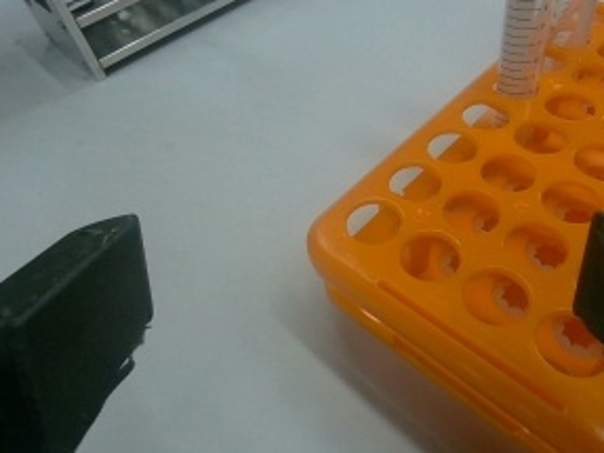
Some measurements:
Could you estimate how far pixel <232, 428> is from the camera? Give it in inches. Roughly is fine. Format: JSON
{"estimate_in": 6}
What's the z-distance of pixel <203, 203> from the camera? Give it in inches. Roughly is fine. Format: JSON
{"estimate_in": 9}
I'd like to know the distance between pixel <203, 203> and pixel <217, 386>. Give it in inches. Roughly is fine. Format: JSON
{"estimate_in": 4}
